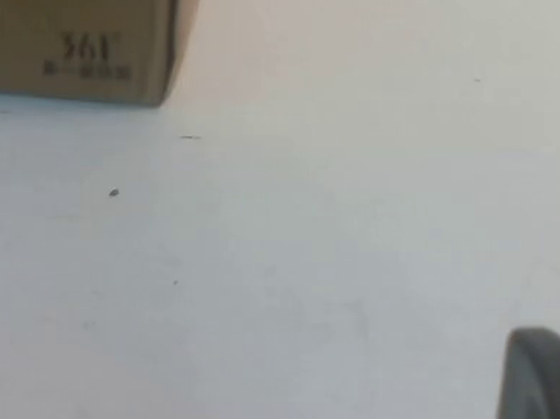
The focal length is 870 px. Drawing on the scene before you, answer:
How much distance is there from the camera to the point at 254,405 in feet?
0.871

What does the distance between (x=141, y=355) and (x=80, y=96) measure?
14.2 cm

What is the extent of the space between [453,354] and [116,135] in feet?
0.539

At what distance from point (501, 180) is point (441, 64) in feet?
0.295

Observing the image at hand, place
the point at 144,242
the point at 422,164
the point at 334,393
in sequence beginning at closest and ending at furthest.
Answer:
the point at 334,393 < the point at 144,242 < the point at 422,164

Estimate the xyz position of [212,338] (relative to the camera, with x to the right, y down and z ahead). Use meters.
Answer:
(-0.022, 0.042, 0.284)

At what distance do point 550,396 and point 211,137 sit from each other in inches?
11.14

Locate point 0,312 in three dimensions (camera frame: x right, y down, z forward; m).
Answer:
(-0.092, 0.034, 0.282)

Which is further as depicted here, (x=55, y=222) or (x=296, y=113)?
(x=296, y=113)

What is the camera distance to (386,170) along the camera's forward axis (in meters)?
0.365

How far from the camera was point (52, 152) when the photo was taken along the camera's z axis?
0.349 m

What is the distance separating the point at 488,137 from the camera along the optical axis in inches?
15.38

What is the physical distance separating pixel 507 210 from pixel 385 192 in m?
0.048

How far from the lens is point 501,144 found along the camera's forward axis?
38.8 cm

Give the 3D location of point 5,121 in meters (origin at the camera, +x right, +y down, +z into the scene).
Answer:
(-0.115, -0.037, 0.362)

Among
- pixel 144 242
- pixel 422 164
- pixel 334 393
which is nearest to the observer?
pixel 334 393

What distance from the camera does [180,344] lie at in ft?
0.920

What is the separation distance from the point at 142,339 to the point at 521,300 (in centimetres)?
13.4

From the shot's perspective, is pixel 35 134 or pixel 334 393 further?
pixel 35 134

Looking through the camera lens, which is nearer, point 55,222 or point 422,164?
point 55,222

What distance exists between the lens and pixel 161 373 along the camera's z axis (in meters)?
0.271

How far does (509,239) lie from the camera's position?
33.9 centimetres

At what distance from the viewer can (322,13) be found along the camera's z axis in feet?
1.519
